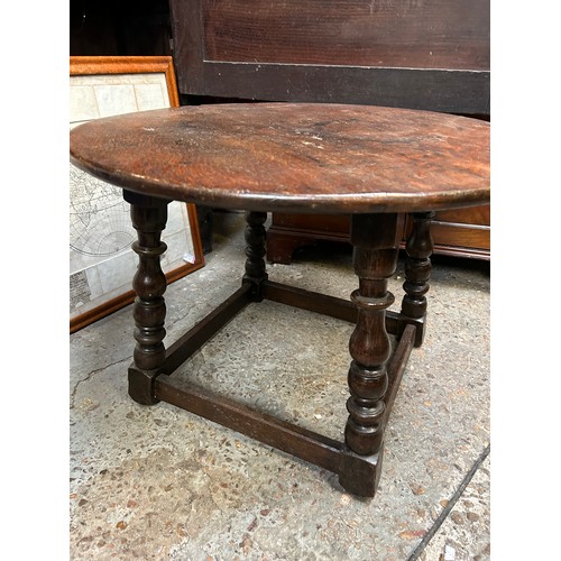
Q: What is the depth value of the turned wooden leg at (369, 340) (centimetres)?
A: The camera is 117.9 cm from the turned wooden leg at (369, 340).
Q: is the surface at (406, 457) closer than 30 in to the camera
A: No.
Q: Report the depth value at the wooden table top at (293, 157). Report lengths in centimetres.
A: Estimated at 108.5 cm.
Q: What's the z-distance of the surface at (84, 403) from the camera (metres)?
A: It's 1.447 m away.
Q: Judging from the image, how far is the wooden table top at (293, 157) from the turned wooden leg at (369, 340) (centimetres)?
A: Somewhere around 31.5 cm.
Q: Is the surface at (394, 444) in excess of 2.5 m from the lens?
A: No.
